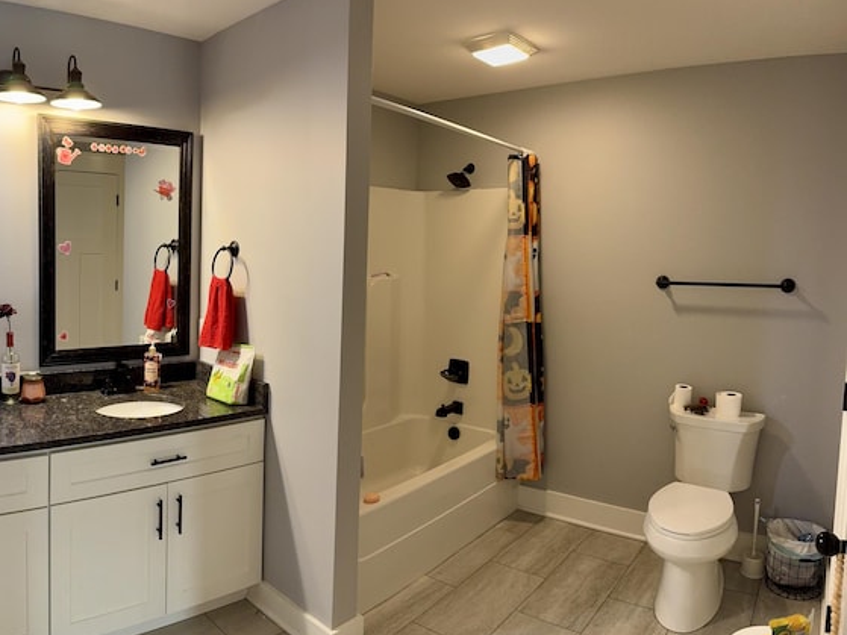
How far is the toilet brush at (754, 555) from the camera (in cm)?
310.0
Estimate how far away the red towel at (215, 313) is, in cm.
279.9
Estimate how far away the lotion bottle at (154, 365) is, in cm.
291.6
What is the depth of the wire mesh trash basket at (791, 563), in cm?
293.0
